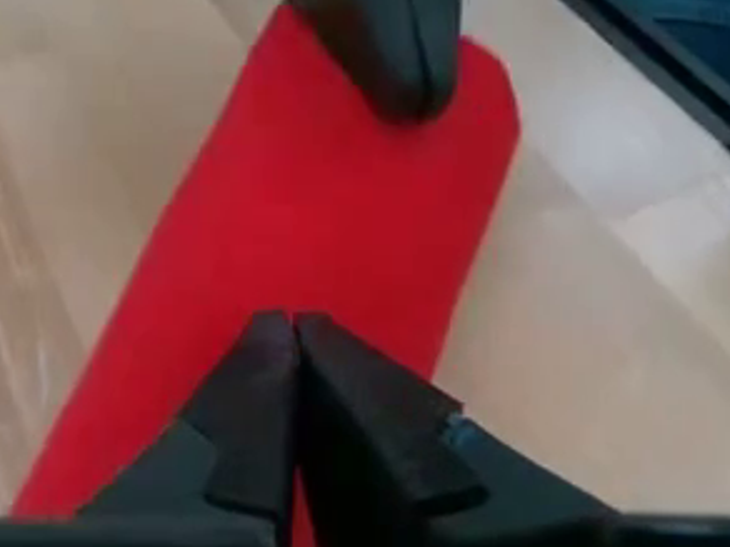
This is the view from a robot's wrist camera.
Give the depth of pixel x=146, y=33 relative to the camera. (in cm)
around 20.5 centimetres
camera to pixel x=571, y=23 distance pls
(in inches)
around 9.3 inches
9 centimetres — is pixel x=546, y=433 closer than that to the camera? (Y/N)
N
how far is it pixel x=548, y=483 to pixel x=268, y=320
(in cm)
around 4.4 centimetres
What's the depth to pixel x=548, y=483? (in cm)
around 6.8 centimetres
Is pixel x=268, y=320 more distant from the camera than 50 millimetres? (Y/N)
Y
